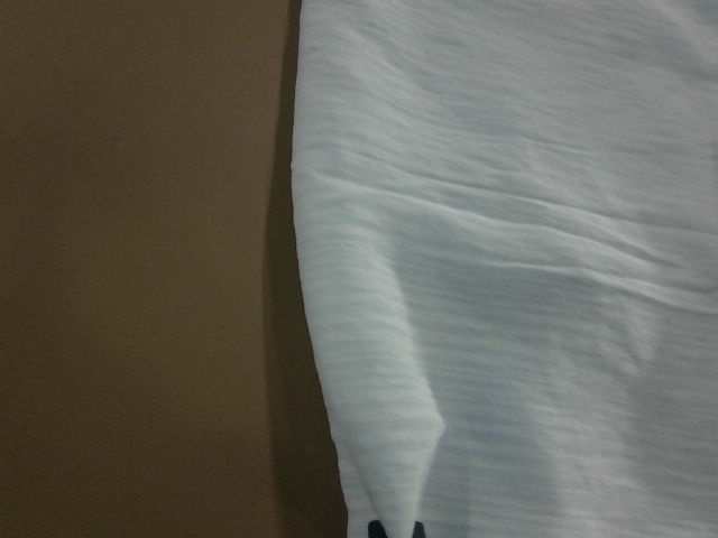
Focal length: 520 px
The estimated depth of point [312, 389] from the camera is 174 mm.
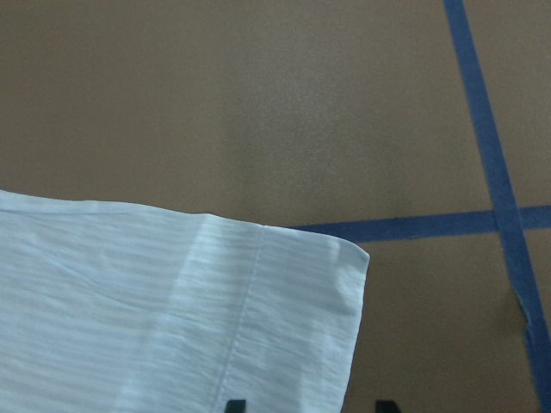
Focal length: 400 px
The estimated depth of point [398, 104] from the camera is 198 mm.
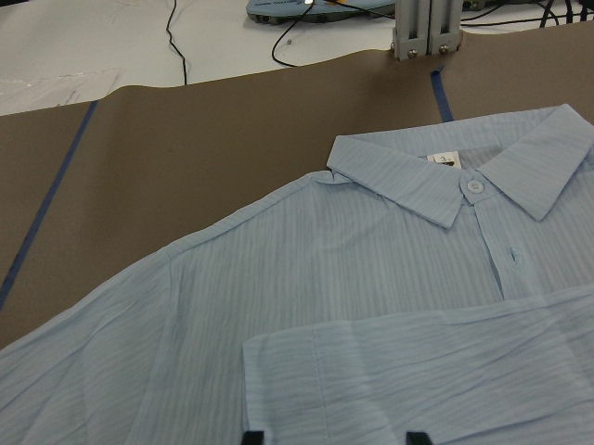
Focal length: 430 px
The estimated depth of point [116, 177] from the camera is 434 mm.
